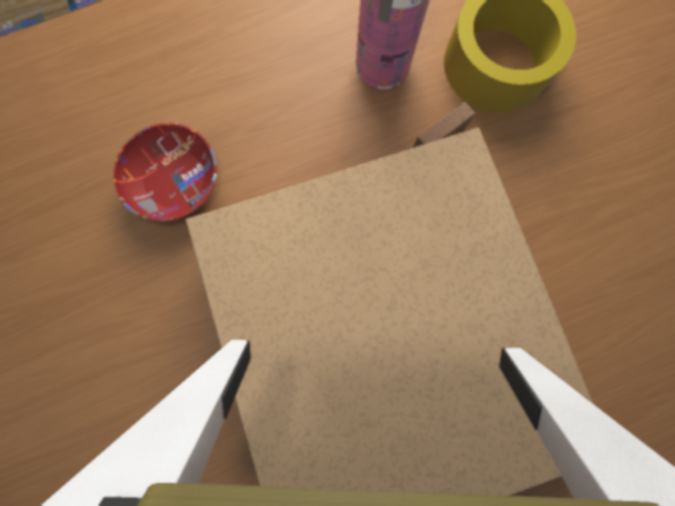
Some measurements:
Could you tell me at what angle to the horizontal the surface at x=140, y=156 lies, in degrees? 42 degrees
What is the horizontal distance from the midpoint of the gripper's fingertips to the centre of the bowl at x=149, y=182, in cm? 21.6 centimetres
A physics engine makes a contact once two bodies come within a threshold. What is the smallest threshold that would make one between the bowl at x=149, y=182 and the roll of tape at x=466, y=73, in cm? 23.2 centimetres
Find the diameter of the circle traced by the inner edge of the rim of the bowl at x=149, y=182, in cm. 8.6 centimetres
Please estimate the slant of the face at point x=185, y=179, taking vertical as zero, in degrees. 90 degrees
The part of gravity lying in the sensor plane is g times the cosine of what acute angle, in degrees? 80 degrees
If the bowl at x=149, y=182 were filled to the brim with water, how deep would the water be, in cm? 1.9 centimetres
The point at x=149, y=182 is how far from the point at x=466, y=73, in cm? 30.2 centimetres
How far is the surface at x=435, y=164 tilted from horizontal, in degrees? 0 degrees
